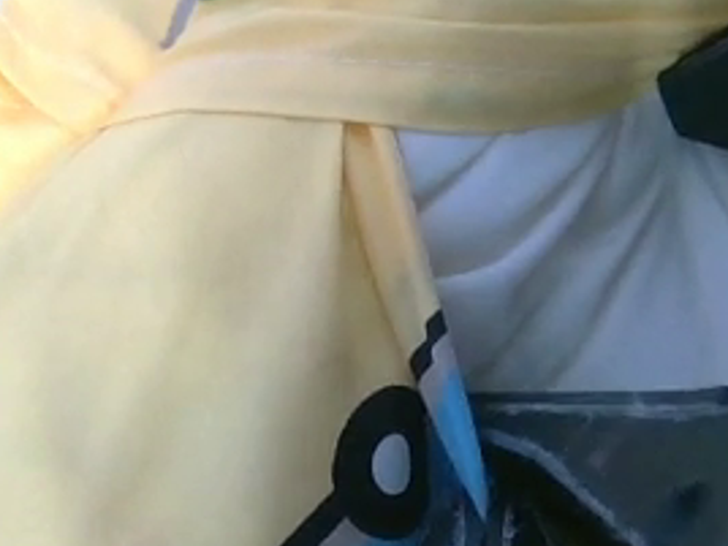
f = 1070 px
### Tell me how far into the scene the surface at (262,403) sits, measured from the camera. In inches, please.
Somewhere near 5.4 in.

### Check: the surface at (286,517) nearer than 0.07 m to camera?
No

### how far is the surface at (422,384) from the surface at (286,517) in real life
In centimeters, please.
Close to 2.5 cm.

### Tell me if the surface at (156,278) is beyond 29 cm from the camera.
No

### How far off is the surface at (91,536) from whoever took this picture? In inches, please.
Around 5.2 in.

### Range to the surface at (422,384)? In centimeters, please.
It's 14.0 cm away.

